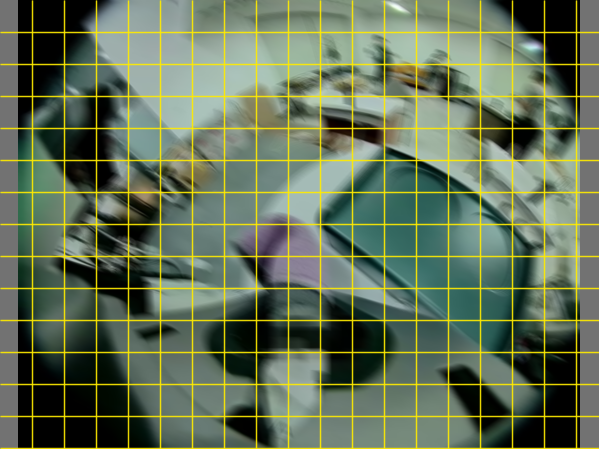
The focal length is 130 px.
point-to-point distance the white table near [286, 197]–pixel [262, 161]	1.59 m.
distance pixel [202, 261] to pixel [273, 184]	1.03 m.
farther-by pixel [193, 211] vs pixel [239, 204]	0.31 m.
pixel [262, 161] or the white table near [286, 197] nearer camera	The white table near [286, 197].
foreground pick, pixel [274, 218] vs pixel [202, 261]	Pixel [274, 218].
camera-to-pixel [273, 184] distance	1.30 m.
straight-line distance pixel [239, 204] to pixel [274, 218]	1.40 m.
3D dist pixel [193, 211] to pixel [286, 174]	1.54 m.
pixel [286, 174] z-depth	1.30 m.
